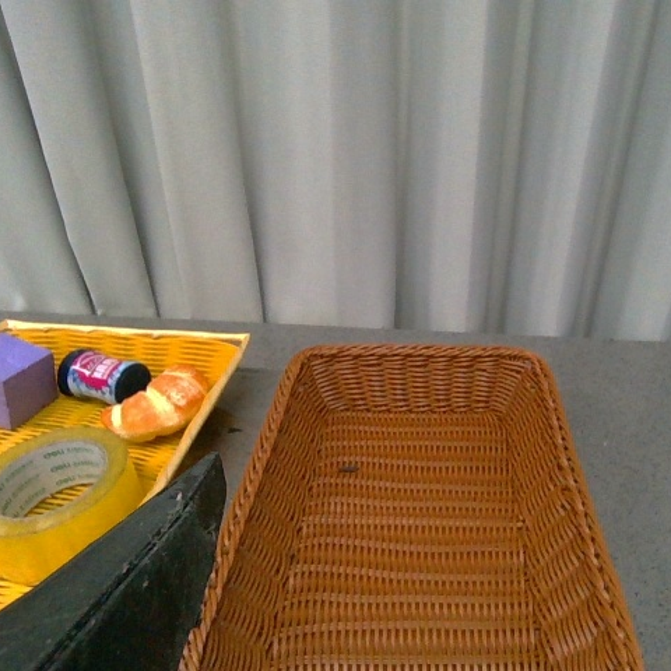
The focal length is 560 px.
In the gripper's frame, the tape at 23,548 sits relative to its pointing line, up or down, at 230 millimetres down.
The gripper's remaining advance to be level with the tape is 170 millimetres.
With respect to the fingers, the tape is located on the left.
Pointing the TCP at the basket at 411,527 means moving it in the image down.
